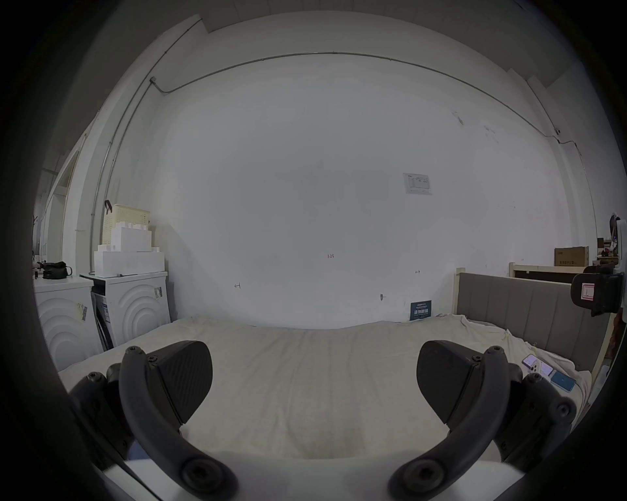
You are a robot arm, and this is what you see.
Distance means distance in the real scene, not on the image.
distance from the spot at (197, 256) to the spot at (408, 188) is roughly 1.653 metres
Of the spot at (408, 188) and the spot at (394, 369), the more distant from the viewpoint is the spot at (408, 188).
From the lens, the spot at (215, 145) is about 1.257 metres away.
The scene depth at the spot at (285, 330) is 1.065 metres.
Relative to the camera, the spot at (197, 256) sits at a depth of 1.234 metres.
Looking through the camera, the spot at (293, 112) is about 1.231 metres away.
